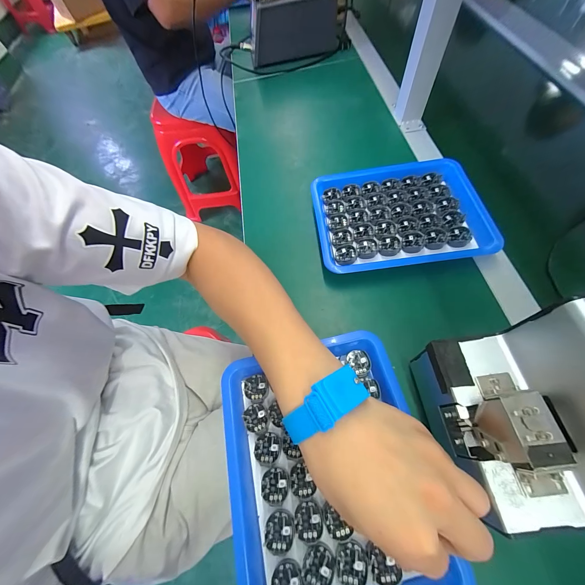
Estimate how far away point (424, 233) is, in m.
0.346
